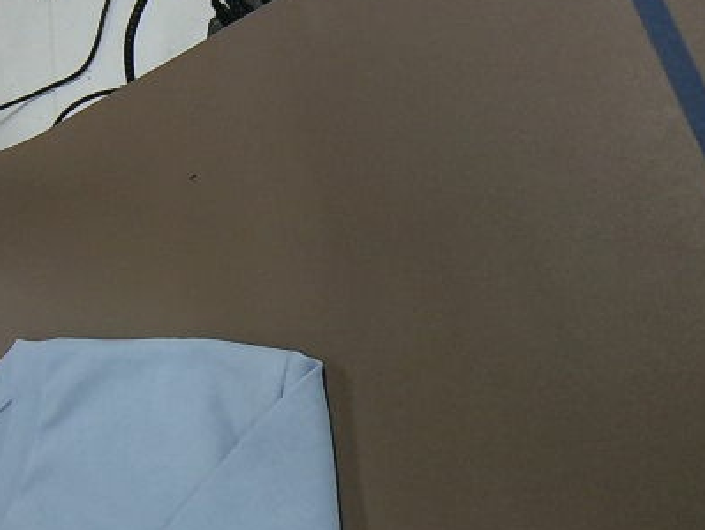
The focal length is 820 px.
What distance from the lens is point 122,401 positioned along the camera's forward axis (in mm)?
370

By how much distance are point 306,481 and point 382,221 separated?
0.11m

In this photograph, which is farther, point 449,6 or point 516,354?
point 449,6

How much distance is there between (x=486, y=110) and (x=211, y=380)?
6.44 inches

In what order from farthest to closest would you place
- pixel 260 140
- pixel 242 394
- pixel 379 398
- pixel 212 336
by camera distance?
pixel 260 140 > pixel 212 336 > pixel 242 394 > pixel 379 398

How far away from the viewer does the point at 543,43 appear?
345mm

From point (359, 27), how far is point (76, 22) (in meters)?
0.37

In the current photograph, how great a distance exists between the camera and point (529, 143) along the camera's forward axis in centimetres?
33.0

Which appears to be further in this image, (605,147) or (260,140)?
(260,140)

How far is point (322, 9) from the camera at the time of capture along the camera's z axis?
1.334ft

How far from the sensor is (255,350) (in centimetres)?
34.5

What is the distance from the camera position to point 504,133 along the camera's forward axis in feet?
1.11

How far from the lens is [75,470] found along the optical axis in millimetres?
367

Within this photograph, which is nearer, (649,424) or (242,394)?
(649,424)

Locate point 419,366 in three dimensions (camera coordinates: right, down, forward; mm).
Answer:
(26, 39, 315)

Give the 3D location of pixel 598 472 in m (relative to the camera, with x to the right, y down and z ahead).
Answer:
(0.082, 0.070, 0.273)

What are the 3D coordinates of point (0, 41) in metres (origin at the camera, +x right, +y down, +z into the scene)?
(-0.305, -0.194, 0.713)

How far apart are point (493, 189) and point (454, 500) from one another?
0.403 ft

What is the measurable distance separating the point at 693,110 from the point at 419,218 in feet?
0.36

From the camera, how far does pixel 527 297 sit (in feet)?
1.01

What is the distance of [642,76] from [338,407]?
6.83 inches

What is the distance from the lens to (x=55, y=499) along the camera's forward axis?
0.37 metres

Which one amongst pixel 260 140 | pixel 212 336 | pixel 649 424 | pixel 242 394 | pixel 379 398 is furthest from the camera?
pixel 260 140
